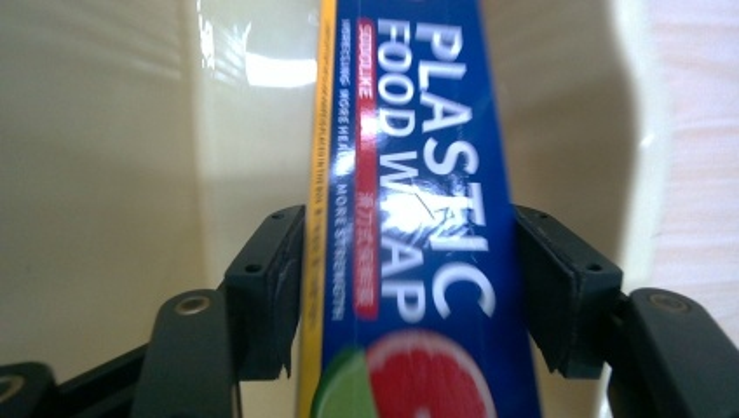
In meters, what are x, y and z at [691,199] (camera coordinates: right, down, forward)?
(0.234, -0.007, 0.273)

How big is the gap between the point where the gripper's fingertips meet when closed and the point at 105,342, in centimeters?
10.8

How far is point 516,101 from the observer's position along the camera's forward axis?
241mm

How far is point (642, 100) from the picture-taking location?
25.1 cm

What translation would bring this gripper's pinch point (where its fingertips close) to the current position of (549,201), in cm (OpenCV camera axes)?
(11.4, -1.3, 14.6)

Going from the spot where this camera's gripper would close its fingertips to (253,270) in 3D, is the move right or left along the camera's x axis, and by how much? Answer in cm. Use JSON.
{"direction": "left", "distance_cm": 3.2}

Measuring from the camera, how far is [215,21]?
0.21 metres

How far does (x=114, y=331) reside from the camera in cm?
13.4

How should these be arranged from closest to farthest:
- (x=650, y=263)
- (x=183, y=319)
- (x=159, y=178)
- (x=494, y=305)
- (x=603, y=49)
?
(x=183, y=319)
(x=494, y=305)
(x=159, y=178)
(x=603, y=49)
(x=650, y=263)

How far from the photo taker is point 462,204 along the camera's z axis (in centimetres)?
9.0

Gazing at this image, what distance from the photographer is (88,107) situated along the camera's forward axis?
123mm

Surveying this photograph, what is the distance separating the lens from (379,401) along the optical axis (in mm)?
73

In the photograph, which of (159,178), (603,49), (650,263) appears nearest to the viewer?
(159,178)

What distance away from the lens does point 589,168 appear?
25.7cm

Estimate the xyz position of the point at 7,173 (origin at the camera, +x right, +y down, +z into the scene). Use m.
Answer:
(-0.089, -0.009, 0.092)

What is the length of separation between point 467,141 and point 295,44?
15.8cm

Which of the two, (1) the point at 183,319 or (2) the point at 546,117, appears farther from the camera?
(2) the point at 546,117

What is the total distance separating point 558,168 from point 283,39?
0.19 meters

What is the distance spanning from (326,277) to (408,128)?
1.64 inches

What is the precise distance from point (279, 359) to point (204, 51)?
0.626 feet

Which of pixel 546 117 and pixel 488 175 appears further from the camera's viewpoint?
pixel 546 117

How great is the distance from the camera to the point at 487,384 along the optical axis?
0.255ft

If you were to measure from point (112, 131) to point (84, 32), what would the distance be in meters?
0.03

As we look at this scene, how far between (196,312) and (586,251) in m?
0.07

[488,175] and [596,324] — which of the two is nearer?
[596,324]

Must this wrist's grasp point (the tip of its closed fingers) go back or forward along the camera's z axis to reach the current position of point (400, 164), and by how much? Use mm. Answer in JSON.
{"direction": "back", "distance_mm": 23}

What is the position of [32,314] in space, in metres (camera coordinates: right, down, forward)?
(-0.088, 0.028, 0.098)
